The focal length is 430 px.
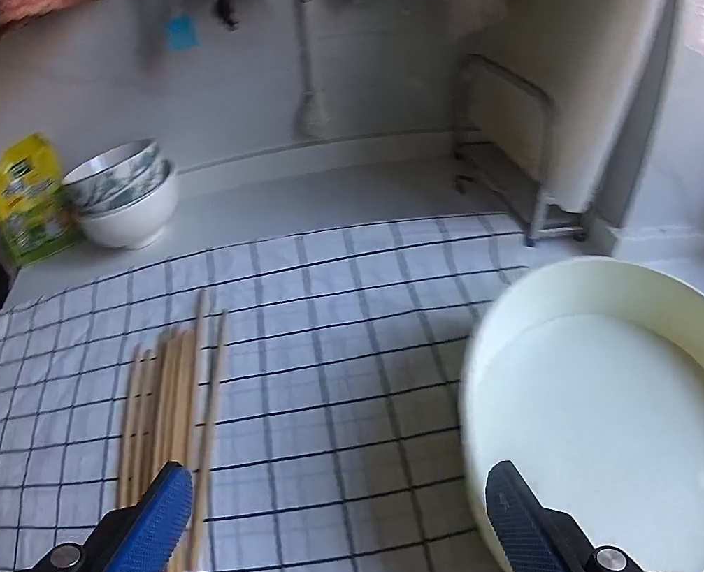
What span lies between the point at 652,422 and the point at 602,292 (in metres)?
0.117

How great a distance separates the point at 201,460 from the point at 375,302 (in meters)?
0.204

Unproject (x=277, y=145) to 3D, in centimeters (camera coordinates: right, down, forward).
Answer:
(-9.8, -19.4, 55.8)

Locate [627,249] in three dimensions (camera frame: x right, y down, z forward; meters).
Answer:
(0.304, -0.054, 0.407)

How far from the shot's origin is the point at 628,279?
0.309m

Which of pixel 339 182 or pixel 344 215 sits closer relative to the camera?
pixel 344 215

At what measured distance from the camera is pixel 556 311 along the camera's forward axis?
0.330 m

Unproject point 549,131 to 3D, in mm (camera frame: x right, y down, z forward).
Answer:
(183, -152, 358)

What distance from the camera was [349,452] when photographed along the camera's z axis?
11.32 inches

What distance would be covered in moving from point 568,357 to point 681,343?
0.128 m

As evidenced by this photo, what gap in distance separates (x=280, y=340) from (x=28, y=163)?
1.505ft

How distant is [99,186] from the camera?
1.298 feet

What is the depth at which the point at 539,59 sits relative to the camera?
0.361 meters

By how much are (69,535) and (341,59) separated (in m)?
0.576

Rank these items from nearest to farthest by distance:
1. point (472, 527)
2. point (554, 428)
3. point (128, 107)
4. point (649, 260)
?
point (472, 527) < point (554, 428) < point (649, 260) < point (128, 107)

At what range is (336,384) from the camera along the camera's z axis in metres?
0.331

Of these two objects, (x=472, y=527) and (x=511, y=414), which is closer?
(x=472, y=527)

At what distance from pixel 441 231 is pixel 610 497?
28.6cm

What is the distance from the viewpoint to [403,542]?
9.35 inches

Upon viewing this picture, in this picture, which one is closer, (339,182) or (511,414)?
(511,414)

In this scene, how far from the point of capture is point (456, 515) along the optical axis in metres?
0.247

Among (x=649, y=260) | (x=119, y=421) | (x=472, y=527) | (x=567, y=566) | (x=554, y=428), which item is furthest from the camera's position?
(x=649, y=260)

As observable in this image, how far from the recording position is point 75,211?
42.8 cm
